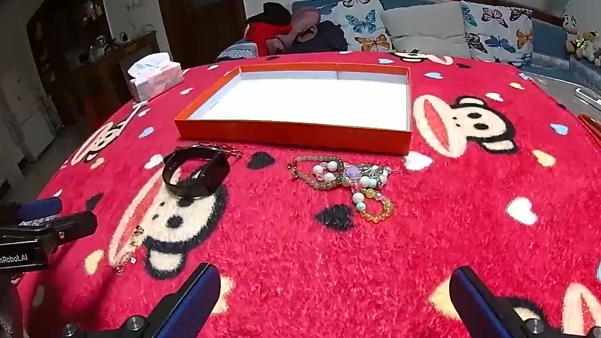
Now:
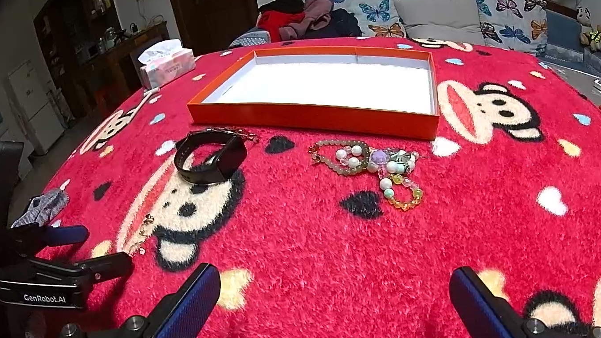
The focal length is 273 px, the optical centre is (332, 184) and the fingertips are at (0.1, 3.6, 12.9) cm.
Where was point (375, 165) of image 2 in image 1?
[348, 180]
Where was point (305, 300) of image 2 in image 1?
[281, 305]
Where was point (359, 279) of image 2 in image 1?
[331, 286]
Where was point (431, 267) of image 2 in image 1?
[398, 275]
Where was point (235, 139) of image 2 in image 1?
[219, 155]
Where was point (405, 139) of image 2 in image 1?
[379, 154]
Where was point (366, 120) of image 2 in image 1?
[342, 137]
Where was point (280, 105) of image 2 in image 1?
[262, 122]
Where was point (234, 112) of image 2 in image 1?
[219, 128]
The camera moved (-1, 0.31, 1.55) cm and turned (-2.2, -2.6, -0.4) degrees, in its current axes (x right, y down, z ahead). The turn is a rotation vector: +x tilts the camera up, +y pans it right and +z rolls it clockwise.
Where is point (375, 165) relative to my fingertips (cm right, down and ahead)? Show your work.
In image 1: (348, 180)
Lens distortion: small
With the camera's turn undone = (348, 180) rotated by (2.2, 2.6, 0.4) degrees = (361, 170)
Shift in x = 361 − 375 = -14 px
Pixels from centre = 361 − 332 = 29 px
Depth = (focal length × move right − pixels from centre × move ahead) / shift = (273 × (-1) − 29 × 1.55) / (-14) = (-273 − 44.95) / (-14) = -317.95 / (-14) = 22.7 cm
Right of the camera = (x − centre x) × depth / focal length = (375 − 332) × 22.7 / 273 = 3.6 cm
Down from the camera = (y − centre y) × depth / focal length = (165 − 184) × 22.7 / 273 = -1.6 cm
From the fingertips = (right, down, depth) − fingertips = (3.6, -1.6, 22.7) − (0.1, 3.6, 12.9) = (3.5, -5.2, 9.8) cm
If I closed now, would that point be between the fingertips? no
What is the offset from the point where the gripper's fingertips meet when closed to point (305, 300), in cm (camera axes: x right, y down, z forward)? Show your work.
In image 1: (281, 305)
Lens distortion: too large to triangulate
Depth ≈ 15.1 cm
Right of the camera ≈ -1.6 cm
Down from the camera ≈ 6.8 cm
From the fingertips = (right, down, depth) − fingertips = (-1.6, 6.8, 15.1) − (0.1, 3.6, 12.9) = (-1.7, 3.2, 2.2) cm
If I closed now, would that point be between the fingertips? no
